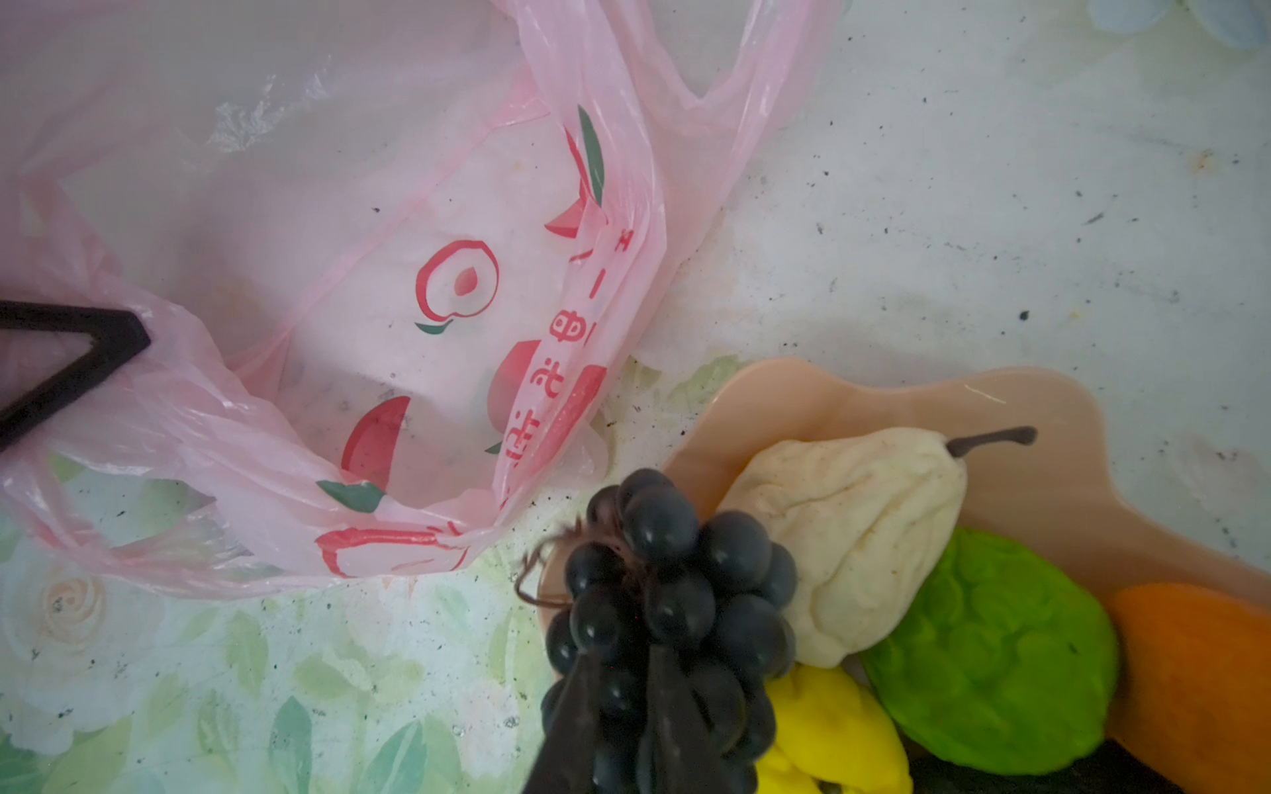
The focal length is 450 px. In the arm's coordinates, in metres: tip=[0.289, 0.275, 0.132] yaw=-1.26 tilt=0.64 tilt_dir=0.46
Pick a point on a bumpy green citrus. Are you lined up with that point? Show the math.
Bumpy green citrus: pixel (990, 646)
Spot straight below the gripper: (617, 674)
Error right in the picture ≈ 0.109 m
Error up in the picture ≈ -0.008 m (as if seen from straight overhead; perspective puts the point's pixel above the landing spot)
Picture right, in the arm's axes = (cos(yaw), sin(yaw)) = (cos(-1.26), sin(-1.26)) = (0.306, -0.952)
Picture up, in the arm's axes = (-sin(yaw), cos(yaw)) = (0.952, 0.306)
Move = error right × picture right + error up × picture up = 0.109 × (0.306, -0.952) + (-0.008) × (0.952, 0.306) = (0.026, -0.106) m
New position = tip + move = (0.289, 0.275) + (0.026, -0.106) = (0.315, 0.169) m
Length of the move = √(0.026² + (-0.106)²) = 0.109 m
Lined up (within 0.02 m)? 0.109 ≥ 0.02, so no
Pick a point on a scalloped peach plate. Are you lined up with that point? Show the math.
Scalloped peach plate: pixel (859, 405)
Spot straight below the gripper: (617, 674)
Error right in the picture ≈ 0.086 m
Error up in the picture ≈ 0.067 m
Picture right, in the arm's axes = (cos(yaw), sin(yaw)) = (cos(-1.26), sin(-1.26)) = (0.306, -0.952)
Picture up, in the arm's axes = (-sin(yaw), cos(yaw)) = (0.952, 0.306)
Move = error right × picture right + error up × picture up = 0.086 × (0.306, -0.952) + 0.067 × (0.952, 0.306) = (0.090, -0.061) m
New position = tip + move = (0.289, 0.275) + (0.090, -0.061) = (0.379, 0.214) m
Length of the move = √(0.090² + (-0.061)²) = 0.109 m
Lined up (within 0.02 m)? 0.109 ≥ 0.02, so no
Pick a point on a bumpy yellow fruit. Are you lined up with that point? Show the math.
Bumpy yellow fruit: pixel (833, 728)
Spot straight below the gripper: (617, 674)
Error right in the picture ≈ 0.062 m
Error up in the picture ≈ -0.033 m
Picture right, in the arm's axes = (cos(yaw), sin(yaw)) = (cos(-1.26), sin(-1.26)) = (0.306, -0.952)
Picture up, in the arm's axes = (-sin(yaw), cos(yaw)) = (0.952, 0.306)
Move = error right × picture right + error up × picture up = 0.062 × (0.306, -0.952) + (-0.033) × (0.952, 0.306) = (-0.012, -0.069) m
New position = tip + move = (0.289, 0.275) + (-0.012, -0.069) = (0.277, 0.206) m
Length of the move = √((-0.012)² + (-0.069)²) = 0.070 m
Lined up (within 0.02 m)? 0.070 ≥ 0.02, so no
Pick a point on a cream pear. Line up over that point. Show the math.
Cream pear: pixel (852, 530)
Spot straight below the gripper: (617, 674)
Error right in the picture ≈ 0.065 m
Error up in the picture ≈ 0.025 m
Picture right, in the arm's axes = (cos(yaw), sin(yaw)) = (cos(-1.26), sin(-1.26)) = (0.306, -0.952)
Picture up, in the arm's axes = (-sin(yaw), cos(yaw)) = (0.952, 0.306)
Move = error right × picture right + error up × picture up = 0.065 × (0.306, -0.952) + 0.025 × (0.952, 0.306) = (0.044, -0.054) m
New position = tip + move = (0.289, 0.275) + (0.044, -0.054) = (0.333, 0.221) m
Length of the move = √(0.044² + (-0.054)²) = 0.070 m
Lined up to begin with (within 0.02 m)? 0.070 ≥ 0.02, so no
